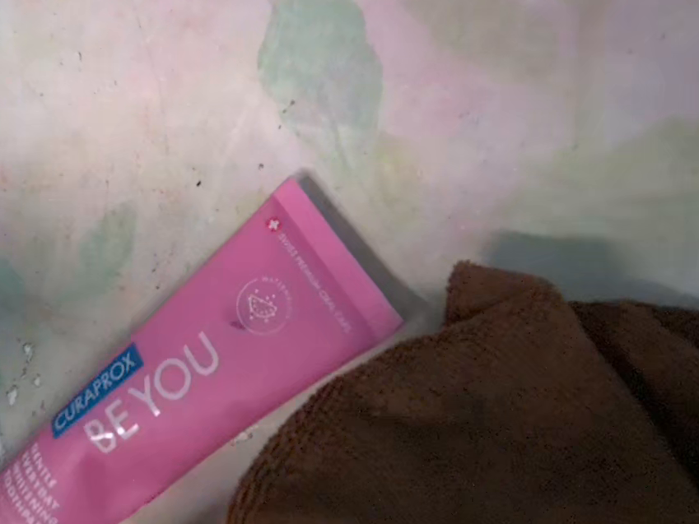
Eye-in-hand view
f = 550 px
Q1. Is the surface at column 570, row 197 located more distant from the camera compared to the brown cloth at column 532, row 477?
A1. yes

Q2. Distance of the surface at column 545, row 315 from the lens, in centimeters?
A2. roughly 11.1 centimeters

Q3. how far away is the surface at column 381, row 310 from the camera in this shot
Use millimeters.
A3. roughly 142 millimeters

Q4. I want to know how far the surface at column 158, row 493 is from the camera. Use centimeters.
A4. roughly 15.0 centimeters

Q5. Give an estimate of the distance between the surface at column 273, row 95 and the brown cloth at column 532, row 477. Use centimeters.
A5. roughly 10.9 centimeters

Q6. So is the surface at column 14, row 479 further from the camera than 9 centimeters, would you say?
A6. yes

